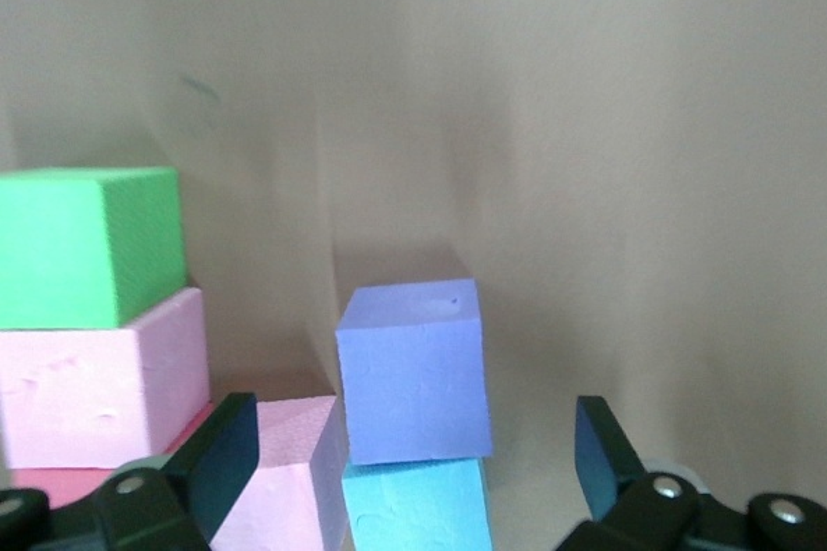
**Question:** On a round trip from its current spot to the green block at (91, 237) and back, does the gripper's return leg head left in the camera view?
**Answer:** no

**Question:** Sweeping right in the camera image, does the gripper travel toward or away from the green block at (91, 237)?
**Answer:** away from

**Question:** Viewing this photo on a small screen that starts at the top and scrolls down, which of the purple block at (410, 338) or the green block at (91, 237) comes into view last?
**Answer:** the purple block

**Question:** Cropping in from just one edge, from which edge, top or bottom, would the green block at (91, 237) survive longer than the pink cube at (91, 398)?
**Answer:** bottom

